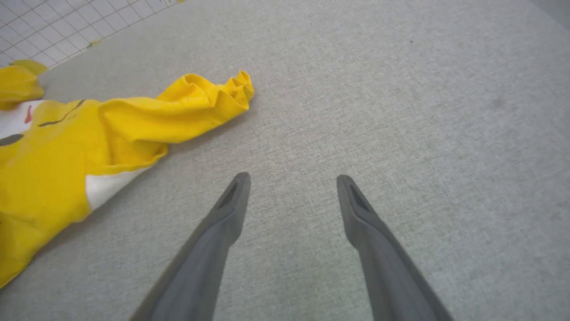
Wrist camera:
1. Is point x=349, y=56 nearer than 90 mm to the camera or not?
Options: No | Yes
No
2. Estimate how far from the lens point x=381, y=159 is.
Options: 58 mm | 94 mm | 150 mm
150 mm
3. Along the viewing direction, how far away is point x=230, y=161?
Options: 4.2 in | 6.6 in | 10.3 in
6.6 in
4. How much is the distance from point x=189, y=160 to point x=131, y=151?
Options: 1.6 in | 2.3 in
1.6 in
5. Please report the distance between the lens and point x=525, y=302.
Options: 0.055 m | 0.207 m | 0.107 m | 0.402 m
0.107 m
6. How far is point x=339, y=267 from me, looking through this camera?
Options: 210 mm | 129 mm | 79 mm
129 mm
